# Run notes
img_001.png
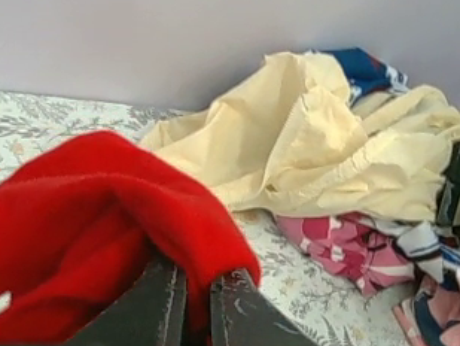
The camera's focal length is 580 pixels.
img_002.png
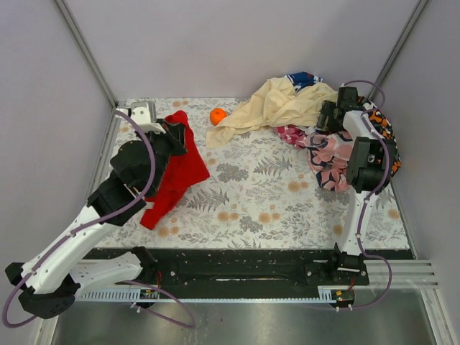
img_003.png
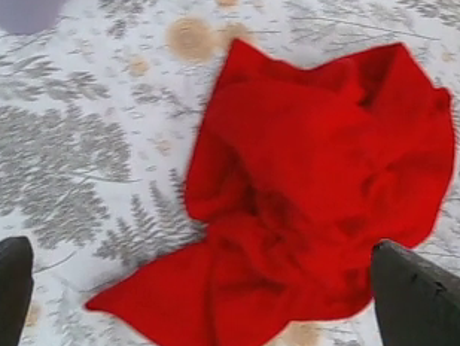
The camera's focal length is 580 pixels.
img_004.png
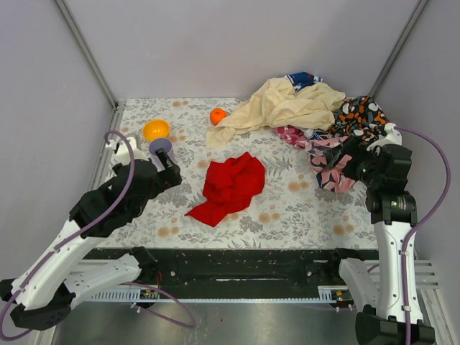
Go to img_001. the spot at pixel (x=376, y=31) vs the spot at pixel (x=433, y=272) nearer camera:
the spot at pixel (x=433, y=272)
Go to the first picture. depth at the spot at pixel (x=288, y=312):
0.094 m
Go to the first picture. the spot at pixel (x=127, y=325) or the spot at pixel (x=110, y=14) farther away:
the spot at pixel (x=110, y=14)
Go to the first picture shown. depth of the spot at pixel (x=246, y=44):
0.758 m
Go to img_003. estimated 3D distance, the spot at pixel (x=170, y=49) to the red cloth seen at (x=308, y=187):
0.168 m
